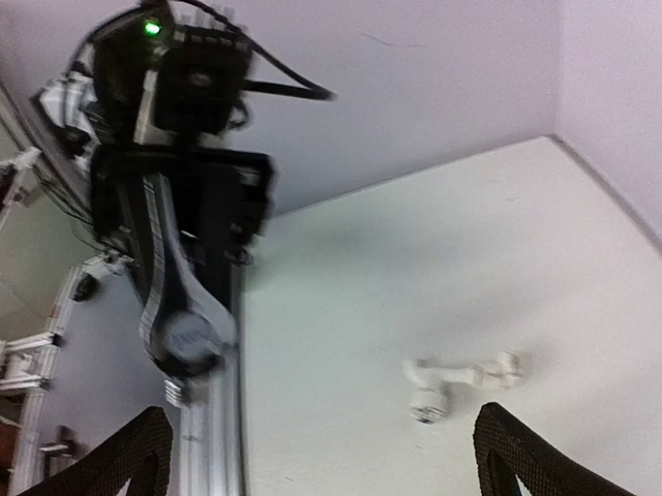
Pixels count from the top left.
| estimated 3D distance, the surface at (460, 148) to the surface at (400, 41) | 26.4 centimeters |
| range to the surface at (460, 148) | 69.1 centimeters |
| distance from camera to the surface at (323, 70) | 56.0 centimeters |
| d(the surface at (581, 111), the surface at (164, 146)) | 77.6 centimeters |
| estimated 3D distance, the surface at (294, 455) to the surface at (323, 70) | 59.2 centimeters |
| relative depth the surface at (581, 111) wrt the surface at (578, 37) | 8.3 centimeters |
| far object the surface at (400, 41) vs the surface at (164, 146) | the surface at (400, 41) |
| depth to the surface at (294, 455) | 40.5 centimeters |
